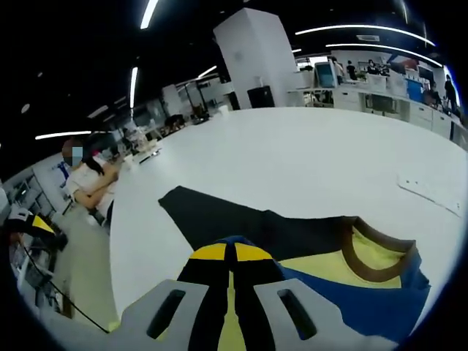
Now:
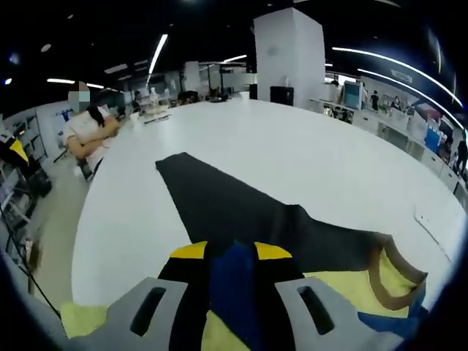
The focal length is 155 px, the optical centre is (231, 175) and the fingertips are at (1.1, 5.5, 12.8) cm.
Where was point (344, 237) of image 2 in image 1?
[313, 226]
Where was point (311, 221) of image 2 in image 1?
[283, 220]
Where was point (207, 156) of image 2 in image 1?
[199, 185]
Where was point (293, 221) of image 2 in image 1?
[268, 223]
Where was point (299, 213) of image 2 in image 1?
[271, 216]
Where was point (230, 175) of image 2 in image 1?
[220, 198]
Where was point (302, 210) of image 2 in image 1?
[272, 213]
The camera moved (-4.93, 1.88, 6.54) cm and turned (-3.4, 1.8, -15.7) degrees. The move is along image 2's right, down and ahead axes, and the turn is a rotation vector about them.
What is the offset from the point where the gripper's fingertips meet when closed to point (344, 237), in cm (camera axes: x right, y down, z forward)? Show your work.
Match in image 1: (313, 226)
Lens distortion: too large to triangulate
Depth ≈ 14.9 cm
Right of the camera ≈ 14.5 cm
Down from the camera ≈ 7.9 cm
From the fingertips = (right, down, depth) − fingertips = (14.5, 7.9, 14.9) − (1.1, 5.5, 12.8) = (13.4, 2.4, 2.1) cm
If I closed now, would that point be between the fingertips? no
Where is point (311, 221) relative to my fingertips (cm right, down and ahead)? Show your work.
Match in image 1: (283, 220)
Lens distortion: too large to triangulate
Depth ≈ 18.2 cm
Right of the camera ≈ 10.8 cm
Down from the camera ≈ 6.2 cm
From the fingertips = (right, down, depth) − fingertips = (10.8, 6.2, 18.2) − (1.1, 5.5, 12.8) = (9.7, 0.7, 5.4) cm
If I closed now, would that point be between the fingertips? no
